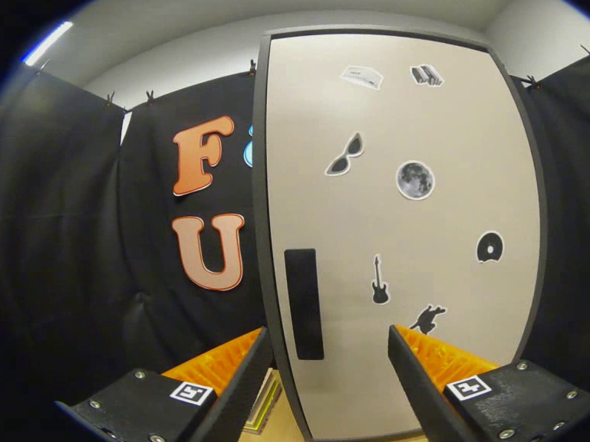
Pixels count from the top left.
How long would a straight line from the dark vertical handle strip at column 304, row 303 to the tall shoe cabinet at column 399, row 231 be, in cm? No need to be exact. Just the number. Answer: 14
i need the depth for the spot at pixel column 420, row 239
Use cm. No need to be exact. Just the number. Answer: 25
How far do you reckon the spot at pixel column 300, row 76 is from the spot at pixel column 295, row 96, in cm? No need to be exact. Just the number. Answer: 4
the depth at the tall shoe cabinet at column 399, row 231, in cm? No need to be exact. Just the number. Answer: 25
